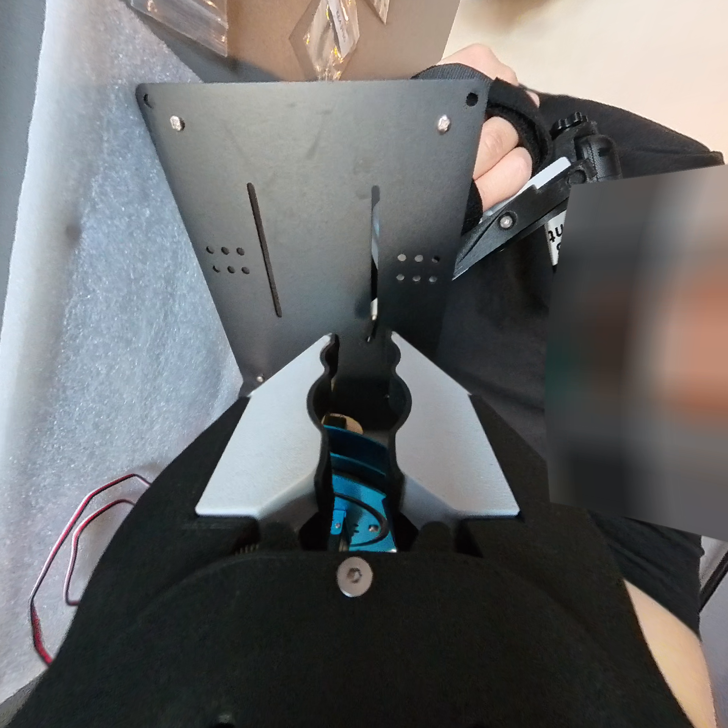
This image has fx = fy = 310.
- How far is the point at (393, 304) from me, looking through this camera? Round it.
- 16 cm
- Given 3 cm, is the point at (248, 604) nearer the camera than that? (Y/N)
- N
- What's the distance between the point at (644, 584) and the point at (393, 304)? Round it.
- 37 cm
